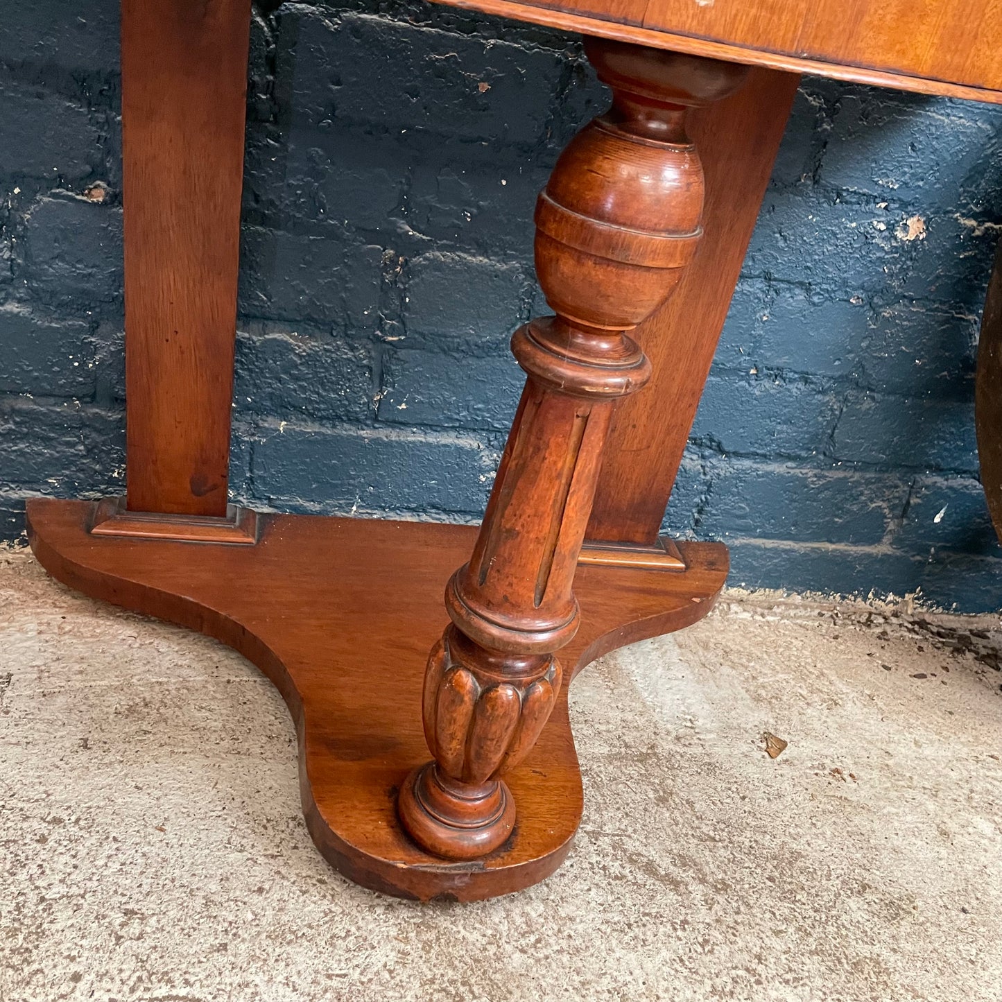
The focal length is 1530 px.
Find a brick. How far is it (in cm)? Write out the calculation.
Pixel: (412, 78)
Edges: (279, 58), (548, 98)
Size in pixels = sqrt((548 - 279)^2 + (98 - 58)^2) = 272 px
Physical size ≈ 20.0 cm
Depth = focal length * physical size / size in pixels = 1530 * 20.0 / 272 = 112.5 cm
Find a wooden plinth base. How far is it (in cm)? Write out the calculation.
Pixel: (374, 664)
Edges: (28, 529), (569, 740)
Size in pixels = sqrt((569 - 28)^2 + (740 - 529)^2) = 581 px
Physical size ≈ 43.6 cm
Depth = focal length * physical size / size in pixels = 1530 * 43.6 / 581 = 114.8 cm
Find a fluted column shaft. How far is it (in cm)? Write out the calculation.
Pixel: (561, 435)
Edges: (447, 856), (663, 56)
Size in pixels = sqrt((663 - 447)^2 + (856 - 56)^2) = 829 px
Physical size ≈ 46.3 cm
Depth = focal length * physical size / size in pixels = 1530 * 46.3 / 829 = 85.5 cm
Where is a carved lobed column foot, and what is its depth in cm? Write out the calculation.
Pixel: (456, 814)
Edges: (400, 799), (512, 828)
Size in pixels = sqrt((512 - 400)^2 + (828 - 799)^2) = 116 px
Physical size ≈ 7.4 cm
Depth = focal length * physical size / size in pixels = 1530 * 7.4 / 116 = 97.6 cm
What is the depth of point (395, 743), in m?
1.049
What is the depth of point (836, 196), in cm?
122.6
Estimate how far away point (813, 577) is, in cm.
141.2
